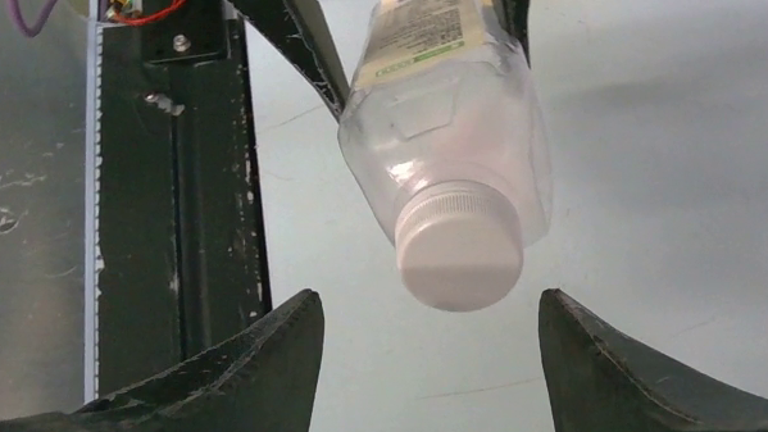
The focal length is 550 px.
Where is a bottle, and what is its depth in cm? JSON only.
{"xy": [444, 142], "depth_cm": 18.1}
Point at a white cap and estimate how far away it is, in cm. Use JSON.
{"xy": [459, 226], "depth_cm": 16.2}
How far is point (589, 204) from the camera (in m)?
0.45
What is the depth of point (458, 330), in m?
0.41
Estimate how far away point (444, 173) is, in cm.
17.4
